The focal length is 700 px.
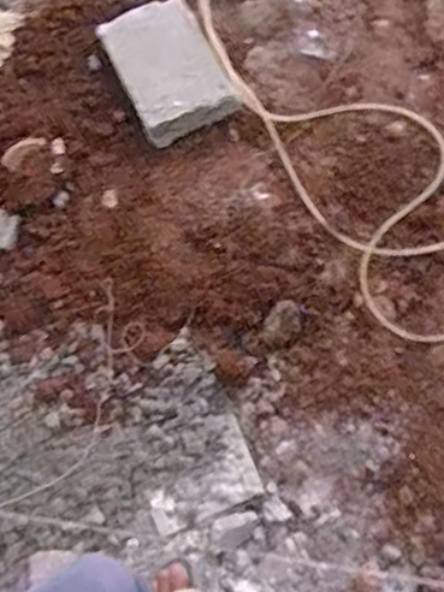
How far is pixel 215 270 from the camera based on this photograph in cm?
142.4

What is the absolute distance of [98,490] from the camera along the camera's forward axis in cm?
132.8

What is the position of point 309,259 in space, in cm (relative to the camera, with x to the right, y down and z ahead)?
(17.9, -7.5, 140.4)

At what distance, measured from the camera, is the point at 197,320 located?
4.604ft

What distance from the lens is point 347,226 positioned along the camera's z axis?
55.74 inches

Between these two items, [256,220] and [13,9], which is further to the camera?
[13,9]

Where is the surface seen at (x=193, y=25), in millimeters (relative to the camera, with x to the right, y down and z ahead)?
(-62, -591, 1514)

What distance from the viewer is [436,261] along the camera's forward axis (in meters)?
1.357

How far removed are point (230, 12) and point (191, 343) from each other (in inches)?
30.90

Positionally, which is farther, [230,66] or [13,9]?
[13,9]

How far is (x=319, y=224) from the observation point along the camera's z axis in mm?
1421

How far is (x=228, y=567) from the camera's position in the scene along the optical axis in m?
1.264

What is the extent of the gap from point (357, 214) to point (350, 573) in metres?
0.682

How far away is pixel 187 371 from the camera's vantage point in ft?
4.527

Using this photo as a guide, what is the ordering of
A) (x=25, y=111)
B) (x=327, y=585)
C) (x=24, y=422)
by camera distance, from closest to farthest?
(x=327, y=585) < (x=24, y=422) < (x=25, y=111)

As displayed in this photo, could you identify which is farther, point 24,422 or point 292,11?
point 292,11

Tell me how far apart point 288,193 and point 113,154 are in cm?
38.7

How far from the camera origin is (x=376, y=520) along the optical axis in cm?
125.9

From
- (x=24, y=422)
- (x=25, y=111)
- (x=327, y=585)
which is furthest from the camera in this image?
(x=25, y=111)

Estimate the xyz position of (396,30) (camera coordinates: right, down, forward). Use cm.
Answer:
(40.0, -61.0, 154.3)

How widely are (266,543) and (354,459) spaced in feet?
0.710

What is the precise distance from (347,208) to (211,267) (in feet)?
1.007

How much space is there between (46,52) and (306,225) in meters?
0.725
